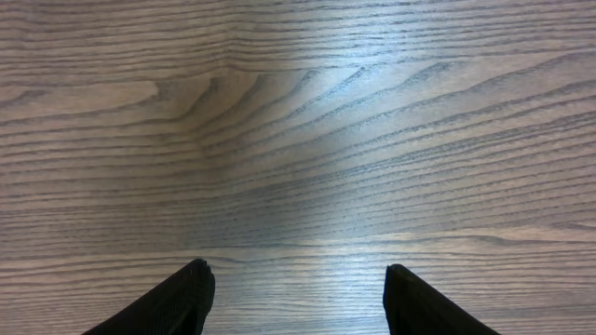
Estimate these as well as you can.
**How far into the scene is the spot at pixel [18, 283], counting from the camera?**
0.232 m

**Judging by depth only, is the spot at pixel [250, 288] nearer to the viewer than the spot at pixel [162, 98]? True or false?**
false

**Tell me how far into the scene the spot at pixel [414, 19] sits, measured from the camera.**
0.184 m

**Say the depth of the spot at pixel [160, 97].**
0.195 m

